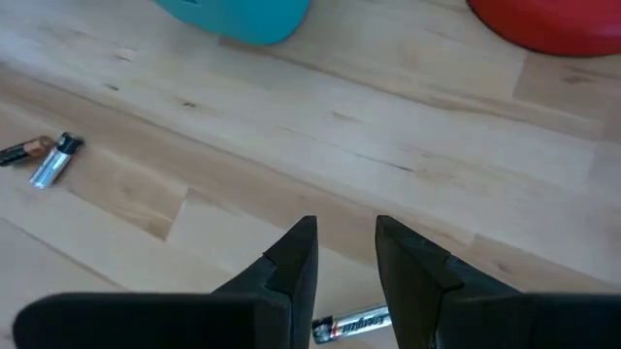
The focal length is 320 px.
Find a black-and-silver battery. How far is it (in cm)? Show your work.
Pixel: (70, 143)
Edge pixels: (35, 186), (75, 135)
Span in pixels = √((75 - 35)² + (186 - 135)²) = 65 px
True span ≈ 5.3 cm
Distance from the camera = focal length × true span / span in pixels = 320 × 5.3 / 65 = 26.1 cm
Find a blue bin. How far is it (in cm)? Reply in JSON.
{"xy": [257, 22], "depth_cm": 19.9}
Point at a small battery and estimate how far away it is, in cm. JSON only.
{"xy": [31, 149], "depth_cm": 25.7}
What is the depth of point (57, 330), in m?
0.04
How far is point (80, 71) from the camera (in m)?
0.28
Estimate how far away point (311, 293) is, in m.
0.09
